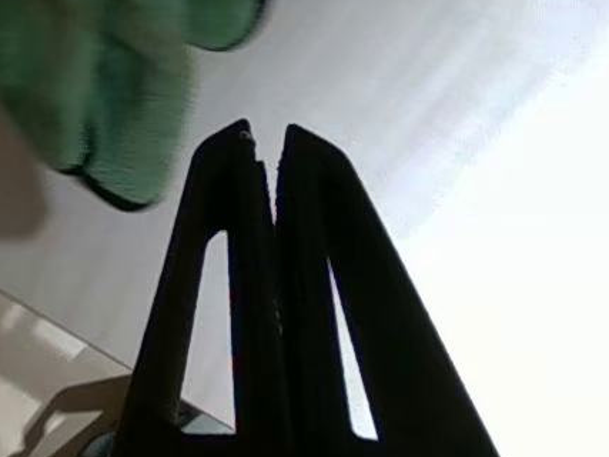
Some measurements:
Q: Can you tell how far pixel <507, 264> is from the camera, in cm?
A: 41.9 cm
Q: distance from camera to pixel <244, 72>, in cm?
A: 37.9 cm
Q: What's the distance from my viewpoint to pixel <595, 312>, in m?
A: 0.432 m
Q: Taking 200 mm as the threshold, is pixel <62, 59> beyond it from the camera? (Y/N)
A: Y
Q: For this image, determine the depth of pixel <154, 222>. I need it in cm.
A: 38.1 cm
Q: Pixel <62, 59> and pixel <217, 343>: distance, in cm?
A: 13.8 cm
